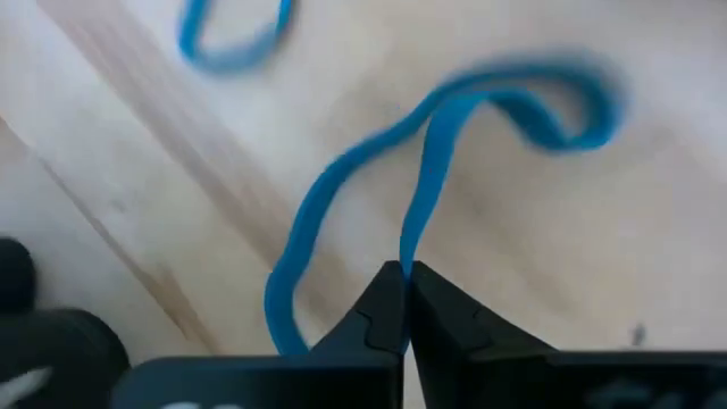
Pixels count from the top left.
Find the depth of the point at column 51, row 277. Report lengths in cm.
About 16.1 centimeters.
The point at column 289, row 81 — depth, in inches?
About 5.6 inches.
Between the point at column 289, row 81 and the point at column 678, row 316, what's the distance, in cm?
About 16.3 centimeters.
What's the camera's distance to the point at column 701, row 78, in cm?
About 12.3 centimeters.
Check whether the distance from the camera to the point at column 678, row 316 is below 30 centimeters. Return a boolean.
True
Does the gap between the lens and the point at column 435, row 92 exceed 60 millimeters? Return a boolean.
True
